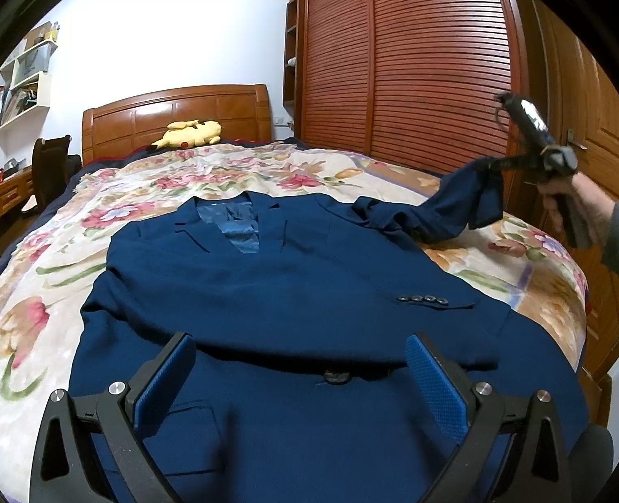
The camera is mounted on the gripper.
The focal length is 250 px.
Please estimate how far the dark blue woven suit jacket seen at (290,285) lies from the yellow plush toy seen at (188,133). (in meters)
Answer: 1.517 meters.
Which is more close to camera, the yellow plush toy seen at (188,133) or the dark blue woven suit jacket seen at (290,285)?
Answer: The dark blue woven suit jacket.
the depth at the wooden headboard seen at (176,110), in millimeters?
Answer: 1357 millimeters.
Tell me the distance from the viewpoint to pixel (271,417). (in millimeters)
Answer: 135 millimeters.
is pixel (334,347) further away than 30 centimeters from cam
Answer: No.
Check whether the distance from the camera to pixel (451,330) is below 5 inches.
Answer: No.
